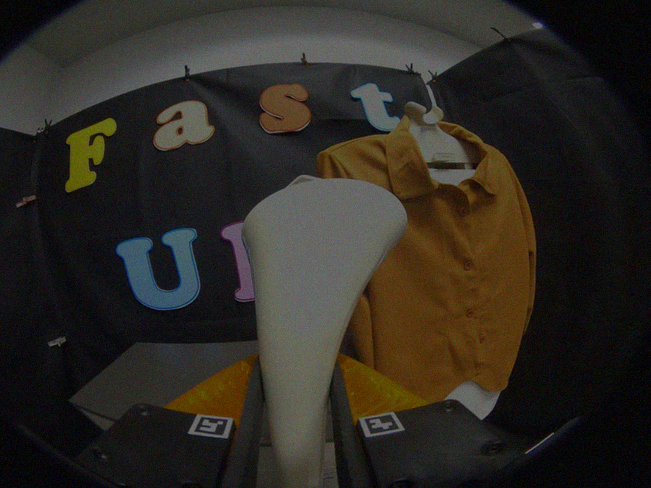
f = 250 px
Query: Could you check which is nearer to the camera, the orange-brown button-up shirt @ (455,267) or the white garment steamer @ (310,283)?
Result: white garment steamer
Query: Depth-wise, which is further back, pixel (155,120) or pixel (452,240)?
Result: pixel (155,120)
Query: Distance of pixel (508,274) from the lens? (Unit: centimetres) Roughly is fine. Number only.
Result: 39
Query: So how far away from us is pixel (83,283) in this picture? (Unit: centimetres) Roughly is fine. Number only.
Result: 66
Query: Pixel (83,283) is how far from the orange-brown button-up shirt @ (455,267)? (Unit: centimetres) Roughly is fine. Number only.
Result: 121
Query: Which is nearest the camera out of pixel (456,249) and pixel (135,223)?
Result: pixel (456,249)
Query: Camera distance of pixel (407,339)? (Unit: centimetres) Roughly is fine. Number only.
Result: 36
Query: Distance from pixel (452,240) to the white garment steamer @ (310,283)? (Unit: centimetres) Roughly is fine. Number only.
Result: 33
